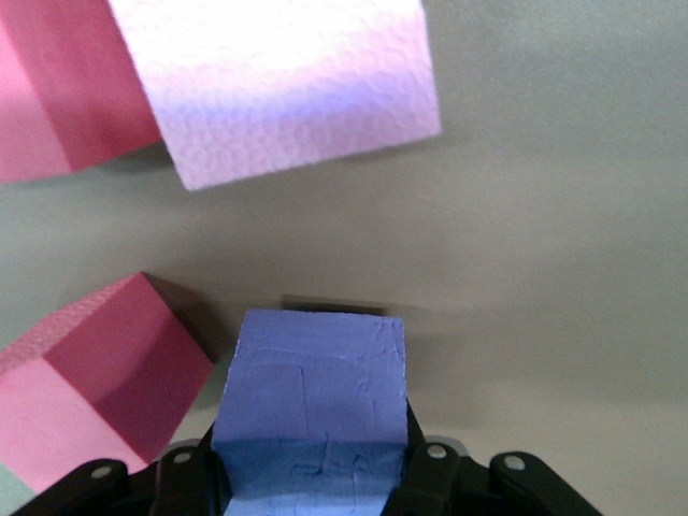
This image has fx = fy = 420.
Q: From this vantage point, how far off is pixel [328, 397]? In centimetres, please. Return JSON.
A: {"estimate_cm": 13.0}
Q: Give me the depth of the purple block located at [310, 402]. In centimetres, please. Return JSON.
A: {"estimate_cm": 12.8}
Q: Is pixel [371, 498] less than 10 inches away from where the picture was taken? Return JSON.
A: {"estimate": true}
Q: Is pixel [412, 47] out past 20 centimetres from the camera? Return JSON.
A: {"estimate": false}
